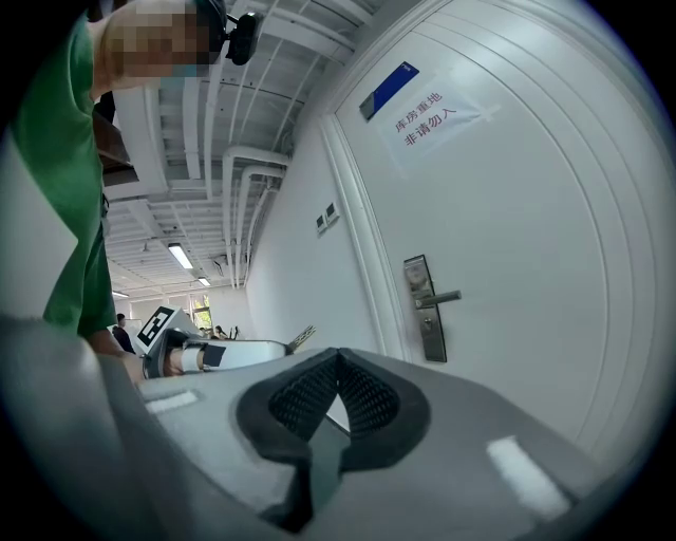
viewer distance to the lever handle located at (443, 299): 37.0 centimeters
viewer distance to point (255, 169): 107.1 centimeters
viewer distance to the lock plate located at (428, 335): 40.8 centimeters
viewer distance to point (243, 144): 103.7 centimeters
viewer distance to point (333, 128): 63.4 centimeters
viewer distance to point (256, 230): 202.5 centimeters
